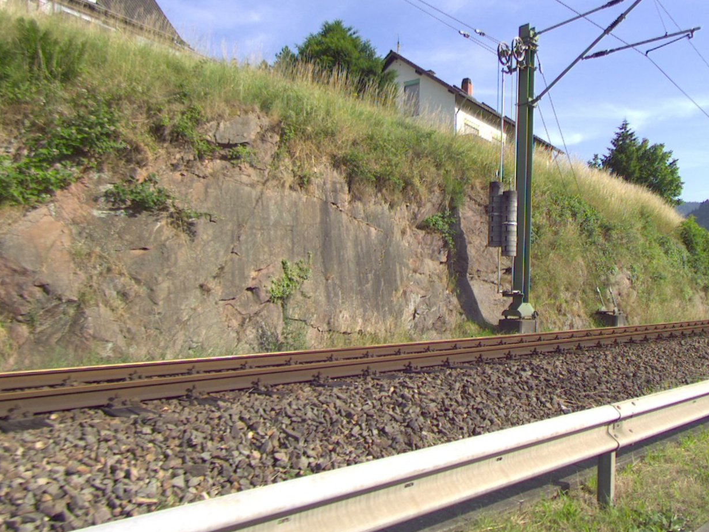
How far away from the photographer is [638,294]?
19724 millimetres

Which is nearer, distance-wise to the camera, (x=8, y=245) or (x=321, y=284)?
(x=8, y=245)

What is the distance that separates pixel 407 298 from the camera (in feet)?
42.4

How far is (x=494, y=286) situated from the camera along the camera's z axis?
606 inches

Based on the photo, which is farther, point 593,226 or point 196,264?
point 593,226

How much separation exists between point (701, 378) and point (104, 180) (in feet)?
29.9

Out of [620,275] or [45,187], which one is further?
[620,275]

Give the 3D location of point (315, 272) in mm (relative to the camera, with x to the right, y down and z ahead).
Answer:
(-741, 122, 11134)

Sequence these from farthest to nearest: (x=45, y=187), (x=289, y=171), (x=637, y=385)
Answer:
(x=289, y=171)
(x=45, y=187)
(x=637, y=385)

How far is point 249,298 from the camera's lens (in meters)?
10.1

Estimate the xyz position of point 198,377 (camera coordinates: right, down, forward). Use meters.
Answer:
(-1.65, 1.13, 6.07)

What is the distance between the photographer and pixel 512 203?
13878mm

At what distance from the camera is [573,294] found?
55.4ft

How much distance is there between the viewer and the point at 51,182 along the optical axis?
8.29 m

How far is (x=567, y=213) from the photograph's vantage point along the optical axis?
1888cm

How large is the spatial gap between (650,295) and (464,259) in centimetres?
994

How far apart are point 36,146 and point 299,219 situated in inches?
177

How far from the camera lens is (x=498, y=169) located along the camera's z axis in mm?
14358

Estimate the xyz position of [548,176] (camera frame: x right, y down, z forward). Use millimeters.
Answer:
(6864, -3047, 20030)

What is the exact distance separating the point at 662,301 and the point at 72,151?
66.6 ft

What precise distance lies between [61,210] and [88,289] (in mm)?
1272

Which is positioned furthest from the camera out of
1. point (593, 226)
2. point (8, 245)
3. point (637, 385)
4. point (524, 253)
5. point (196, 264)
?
point (593, 226)

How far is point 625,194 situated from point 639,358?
1679cm
